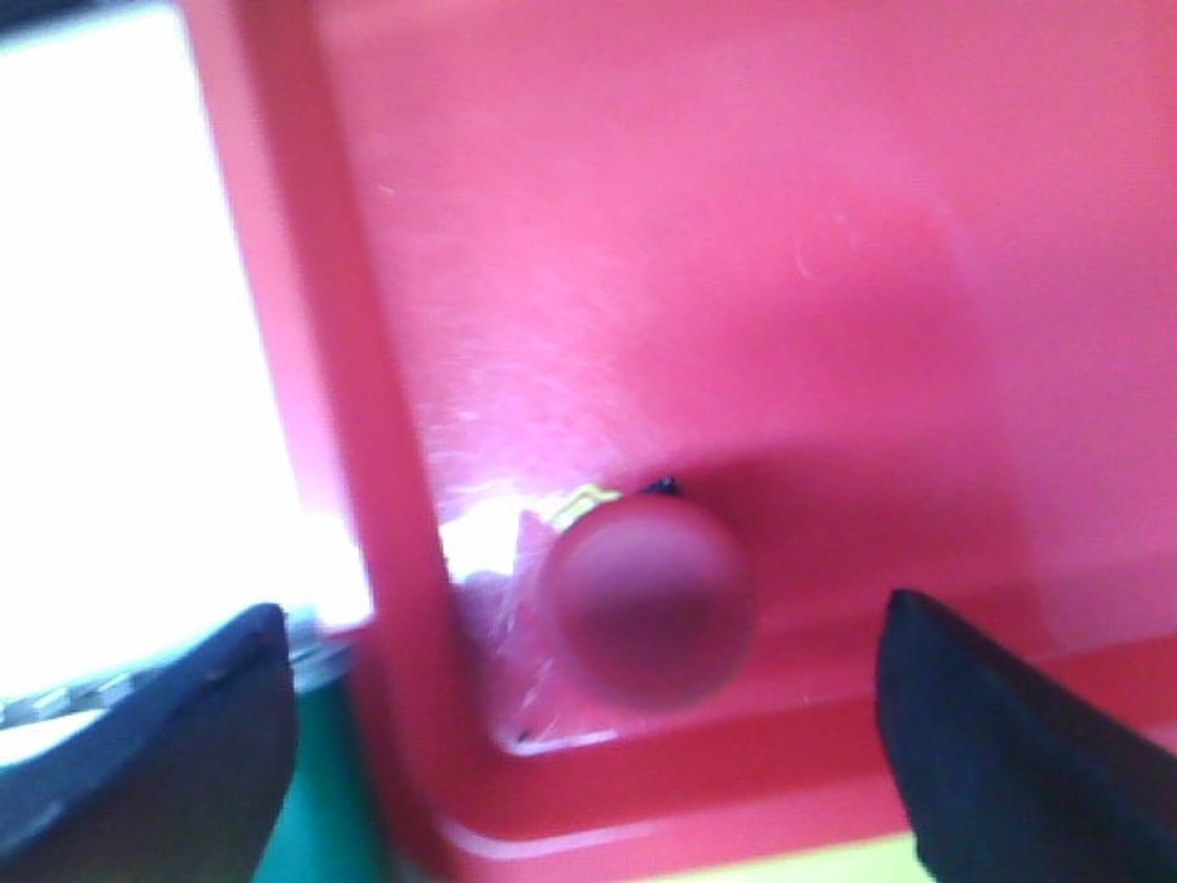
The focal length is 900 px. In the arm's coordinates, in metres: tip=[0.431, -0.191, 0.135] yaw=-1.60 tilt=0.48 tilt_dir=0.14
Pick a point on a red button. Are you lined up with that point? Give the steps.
Red button: pixel (650, 604)
Going straight down, the gripper lands at: (625, 632)
Offset right in the picture ≈ 0.005 m
Offset up in the picture ≈ 0.005 m
Picture right, in the arm's axes = (cos(yaw), sin(yaw)) = (cos(-1.60), sin(-1.60)) = (-0.029, -1.000)
Picture up, in the arm's axes = (-sin(yaw), cos(yaw)) = (1.000, -0.029)
Move = offset right × picture right + offset up × picture up = 0.005 × (-0.029, -1.000) + 0.005 × (1.000, -0.029) = (0.005, -0.005) m
Target = tip + move = (0.431, -0.191) + (0.005, -0.005) = (0.436, -0.196) m
Length of the move = √(0.005² + (-0.005)²) = 0.007 m
Lined up (within 0.02 m)? 0.007 < 0.02, so yes
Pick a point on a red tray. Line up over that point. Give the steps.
Red tray: pixel (736, 240)
Going straight down, the gripper lands at: (625, 632)
Offset right in the picture ≈ 0.026 m
Offset up in the picture ≈ 0.089 m
Picture right, in the arm's axes = (cos(yaw), sin(yaw)) = (cos(-1.60), sin(-1.60)) = (-0.029, -1.000)
Picture up, in the arm's axes = (-sin(yaw), cos(yaw)) = (1.000, -0.029)
Move = offset right × picture right + offset up × picture up = 0.026 × (-0.029, -1.000) + 0.089 × (1.000, -0.029) = (0.088, -0.029) m
Target = tip + move = (0.431, -0.191) + (0.088, -0.029) = (0.519, -0.220) m
Length of the move = √(0.088² + (-0.029)²) = 0.093 m
Lined up already (within 0.02 m)? 0.093 ≥ 0.02, so no
